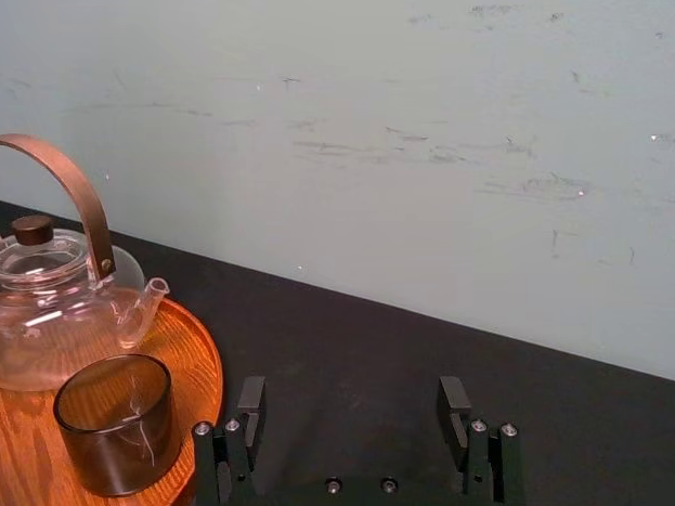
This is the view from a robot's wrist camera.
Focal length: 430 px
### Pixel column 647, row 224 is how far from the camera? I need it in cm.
34.5 cm

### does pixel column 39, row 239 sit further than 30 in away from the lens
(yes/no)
no

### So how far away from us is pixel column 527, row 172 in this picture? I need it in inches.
14.4 in

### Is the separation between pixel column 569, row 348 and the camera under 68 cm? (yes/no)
yes

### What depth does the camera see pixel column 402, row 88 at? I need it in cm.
37.8 cm

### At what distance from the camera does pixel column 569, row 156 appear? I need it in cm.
34.8 cm

